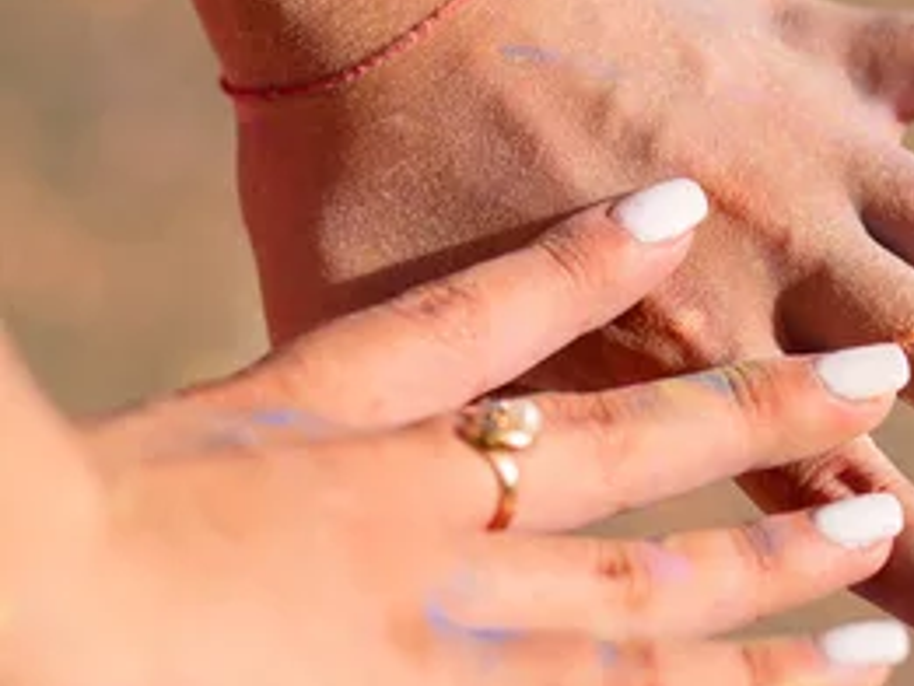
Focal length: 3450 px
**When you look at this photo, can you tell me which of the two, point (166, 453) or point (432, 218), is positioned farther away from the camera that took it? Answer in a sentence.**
Ranking point (166, 453) and point (432, 218) by depth, the farther comes out as point (432, 218).

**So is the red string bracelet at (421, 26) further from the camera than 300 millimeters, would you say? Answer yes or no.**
yes

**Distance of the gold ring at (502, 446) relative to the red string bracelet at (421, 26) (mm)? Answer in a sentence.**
The segment joining the red string bracelet at (421, 26) and the gold ring at (502, 446) has a length of 86 millimeters.

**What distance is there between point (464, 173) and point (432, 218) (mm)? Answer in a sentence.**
Point (464, 173) and point (432, 218) are 8 millimeters apart.

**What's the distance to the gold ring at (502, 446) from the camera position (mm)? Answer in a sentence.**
The range from the camera to the gold ring at (502, 446) is 470 millimeters.

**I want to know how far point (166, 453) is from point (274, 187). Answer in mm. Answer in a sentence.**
Measured point to point, point (166, 453) and point (274, 187) are 98 millimeters apart.

